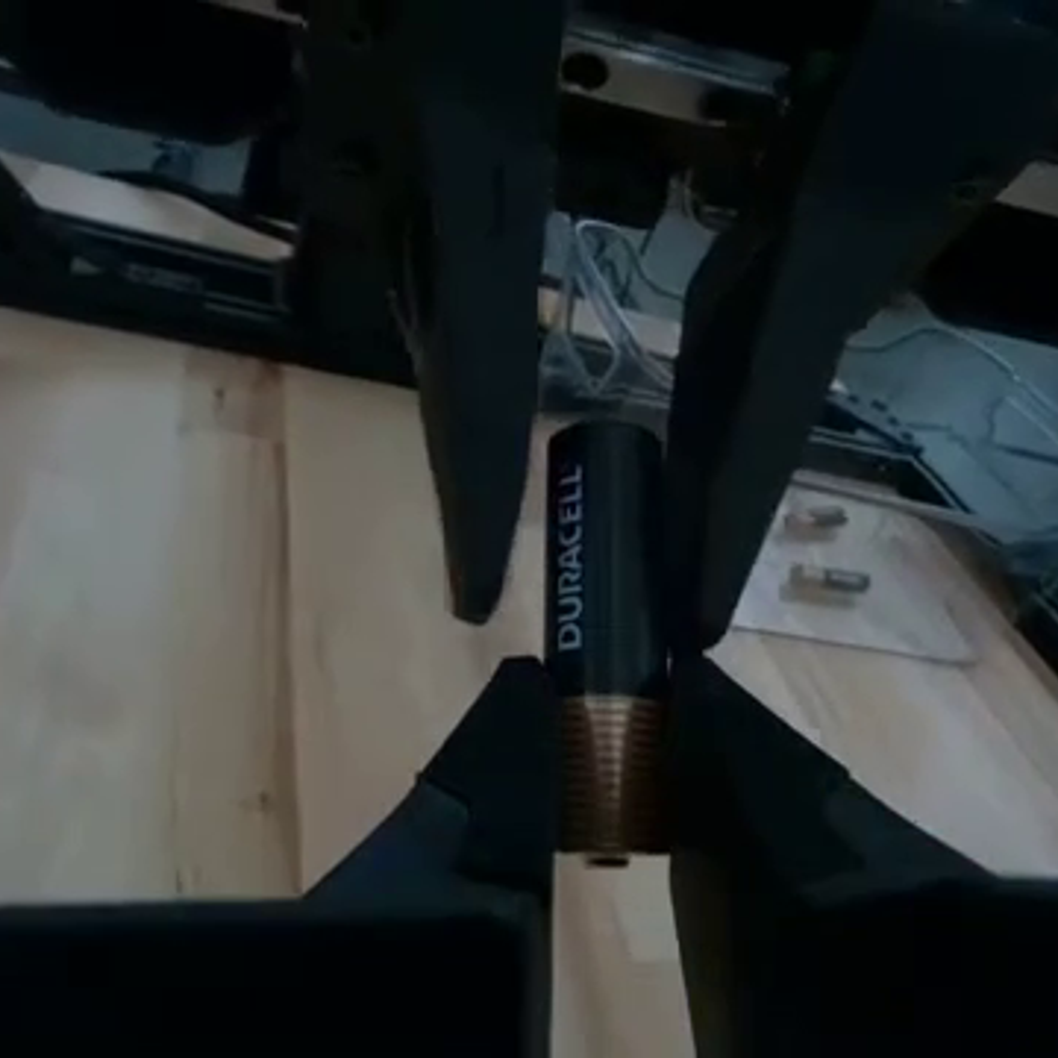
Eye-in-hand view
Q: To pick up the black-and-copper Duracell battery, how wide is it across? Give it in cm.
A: Looks like 1.3 centimetres.
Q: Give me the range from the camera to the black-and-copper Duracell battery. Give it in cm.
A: Roughly 10.3 centimetres from the viewpoint.
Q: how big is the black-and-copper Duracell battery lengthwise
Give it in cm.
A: That's around 5.0 centimetres.
